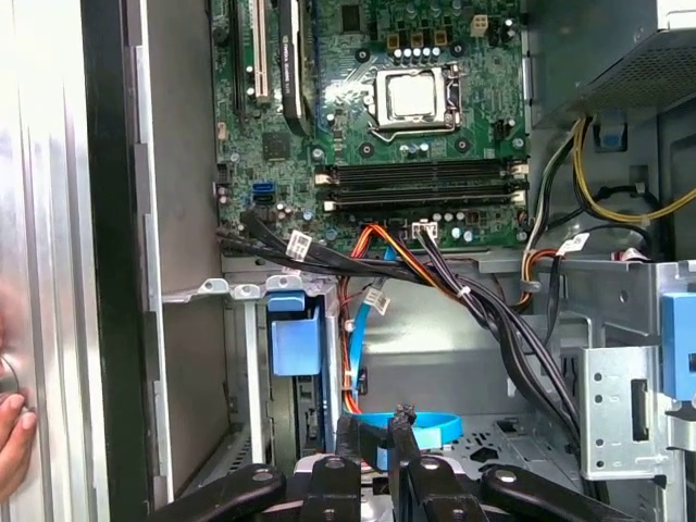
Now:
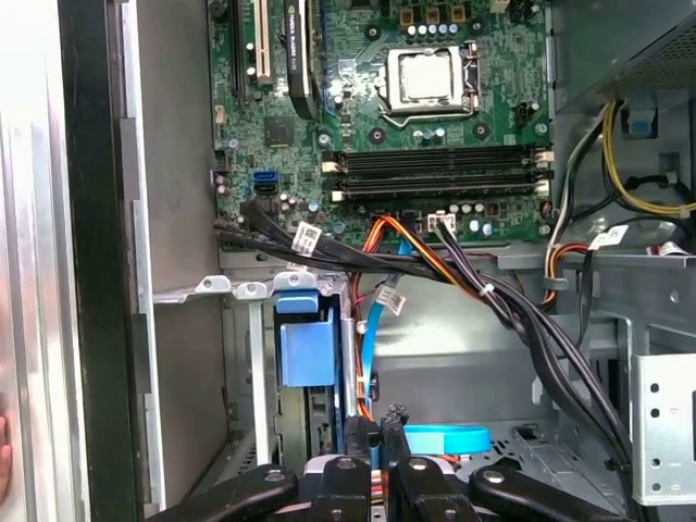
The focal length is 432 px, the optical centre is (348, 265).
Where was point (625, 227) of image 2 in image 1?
[587, 235]
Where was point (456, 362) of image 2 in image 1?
[437, 359]
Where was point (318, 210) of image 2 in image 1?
[312, 218]
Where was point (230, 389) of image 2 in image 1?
[230, 384]
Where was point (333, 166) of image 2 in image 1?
[325, 179]
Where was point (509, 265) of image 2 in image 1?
[489, 269]
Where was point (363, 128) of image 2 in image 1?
[354, 143]
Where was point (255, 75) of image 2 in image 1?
[254, 95]
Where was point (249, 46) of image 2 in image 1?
[249, 68]
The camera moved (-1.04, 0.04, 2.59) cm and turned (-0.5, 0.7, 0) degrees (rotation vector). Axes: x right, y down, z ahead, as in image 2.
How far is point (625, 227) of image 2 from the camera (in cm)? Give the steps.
Same point in image 1: (587, 235)
Lens distortion: small
Corrected for the turn = (587, 235) rotated by (0.5, -0.7, 0) degrees = (580, 231)
Disparity in x = 580 − 625 = -45 px
Pixels from centre = 580 − 348 = 232 px
Depth = (focal length × move right − pixels from centre × move ahead) / disparity = (432 × (-1.04) − 232 × 2.59) / (-45) = (-449.28 − 600.88) / (-45) = -1050.16 / (-45) = 23.3 cm
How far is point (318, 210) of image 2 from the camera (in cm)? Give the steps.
Same point in image 1: (312, 218)
Lens distortion: small
Corrected for the turn = (312, 218) rotated by (0.5, -0.7, 0) degrees = (307, 214)
Disparity in x = 307 − 318 = -11 px
Pixels from centre = 307 − 348 = -41 px
Depth = (focal length × move right − pixels from centre × move ahead) / disparity = (432 × (-1.04) − (-41) × 2.59) / (-11) = (-449.28 − (-106.19)) / (-11) = -343.09 / (-11) = 31.2 cm
